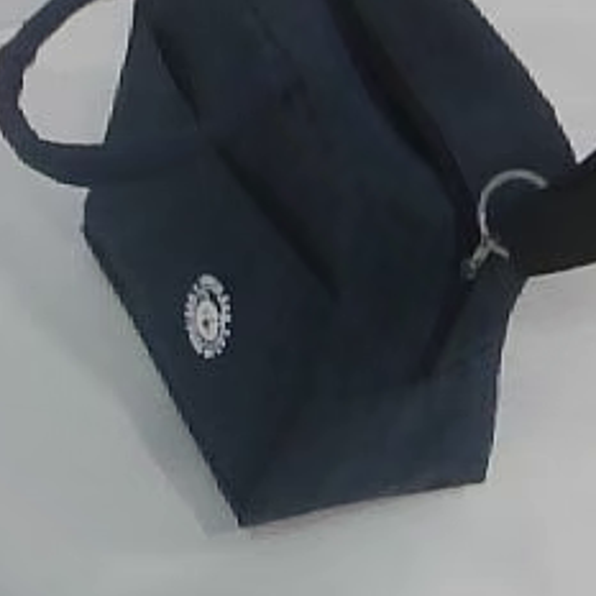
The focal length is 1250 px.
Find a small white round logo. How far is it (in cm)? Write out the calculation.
Location: (211, 300)
Edge pixels: (208, 274), (208, 356)
Apparent size = 356 - 274 = 82 px
Physical size: about 3.4 cm
Distance = focal length * physical size / apparent size = 1250 * 3.4 / 82 = 51.8 cm
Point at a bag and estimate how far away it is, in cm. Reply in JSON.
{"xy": [323, 116], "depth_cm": 43.5}
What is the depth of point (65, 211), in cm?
64.0
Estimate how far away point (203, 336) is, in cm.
52.2
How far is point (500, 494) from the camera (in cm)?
56.3
